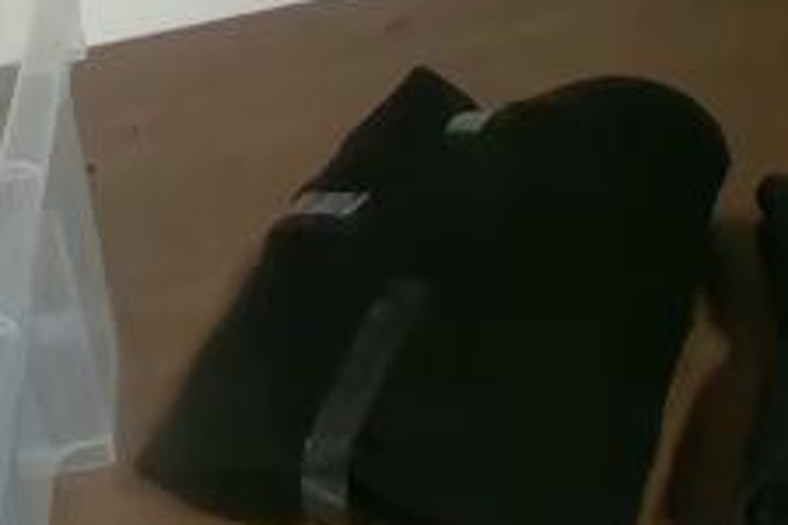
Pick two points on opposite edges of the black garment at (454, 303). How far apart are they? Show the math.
Actual span: about 12.4 cm
Edges: (265, 256), (672, 357)
Span in the image = sqrt((672 - 265)^2 + (357 - 256)^2) = 419 px
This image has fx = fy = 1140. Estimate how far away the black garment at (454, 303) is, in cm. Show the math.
Distance from the camera = focal length * actual span / span in the image = 1140 * 12.4 / 419 = 33.7 cm
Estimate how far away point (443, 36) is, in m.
0.571
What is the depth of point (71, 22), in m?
0.303
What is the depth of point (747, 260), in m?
0.383
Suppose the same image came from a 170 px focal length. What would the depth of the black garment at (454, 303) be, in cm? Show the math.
Distance from the camera = focal length * actual span / span in the image = 170 * 12.4 / 419 = 5.0 cm
